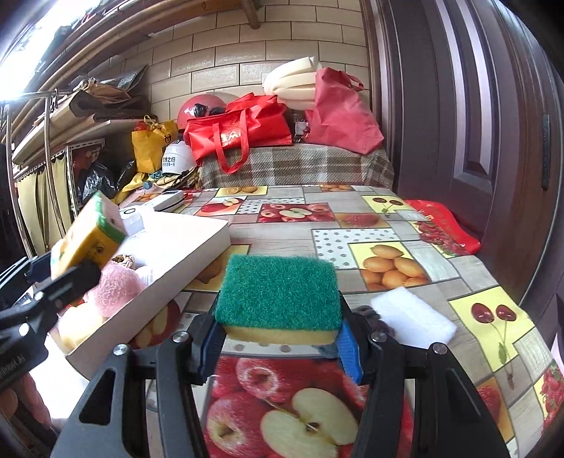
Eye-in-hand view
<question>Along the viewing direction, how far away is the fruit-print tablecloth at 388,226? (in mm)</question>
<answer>393 mm or so.</answer>
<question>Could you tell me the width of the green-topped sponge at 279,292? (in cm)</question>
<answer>The green-topped sponge at 279,292: about 5.8 cm.</answer>
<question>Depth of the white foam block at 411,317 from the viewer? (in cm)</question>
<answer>Estimated at 16.6 cm.</answer>
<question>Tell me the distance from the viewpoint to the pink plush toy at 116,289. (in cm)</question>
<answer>I'd say 16.4 cm.</answer>
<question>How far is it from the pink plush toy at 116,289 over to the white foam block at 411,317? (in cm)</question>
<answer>It comes to 28.2 cm.</answer>
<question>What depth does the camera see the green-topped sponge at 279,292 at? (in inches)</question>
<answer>I'd estimate 3.9 in.</answer>
